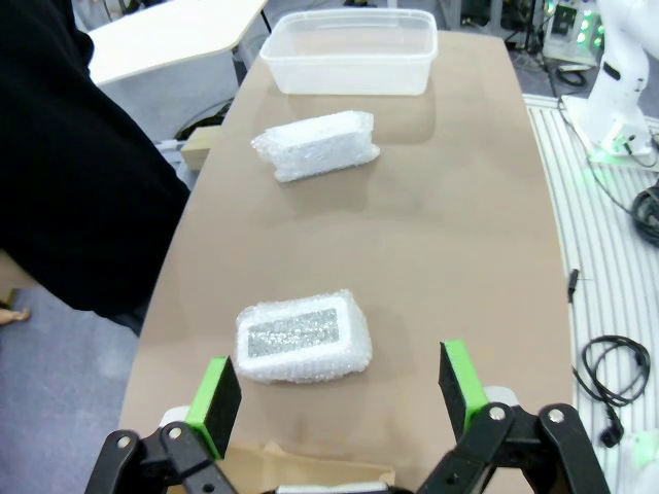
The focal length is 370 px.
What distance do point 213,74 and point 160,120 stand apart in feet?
1.65

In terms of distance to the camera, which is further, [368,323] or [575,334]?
[575,334]

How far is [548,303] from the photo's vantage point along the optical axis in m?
0.44

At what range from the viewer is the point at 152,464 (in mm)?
93

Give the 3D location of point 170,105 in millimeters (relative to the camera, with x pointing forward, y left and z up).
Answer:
(2216, 1092, 992)

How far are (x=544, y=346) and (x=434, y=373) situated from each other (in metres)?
0.15

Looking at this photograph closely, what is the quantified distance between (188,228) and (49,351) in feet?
5.66

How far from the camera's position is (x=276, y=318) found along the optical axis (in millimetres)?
424

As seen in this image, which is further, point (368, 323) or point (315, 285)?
point (315, 285)

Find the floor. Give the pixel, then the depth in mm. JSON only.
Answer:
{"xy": [603, 238], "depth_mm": 611}

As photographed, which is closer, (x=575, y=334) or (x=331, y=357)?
(x=331, y=357)

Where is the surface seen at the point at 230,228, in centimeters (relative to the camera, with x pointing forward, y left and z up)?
(56.6, 16.0, 3.8)

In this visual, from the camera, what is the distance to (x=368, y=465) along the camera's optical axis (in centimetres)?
37.6

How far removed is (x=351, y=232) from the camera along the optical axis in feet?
1.75

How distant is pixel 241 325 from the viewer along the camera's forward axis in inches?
16.86

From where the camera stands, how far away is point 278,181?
59.8cm

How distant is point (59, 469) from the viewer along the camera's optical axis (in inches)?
48.75

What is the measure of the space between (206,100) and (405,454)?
2.33 meters
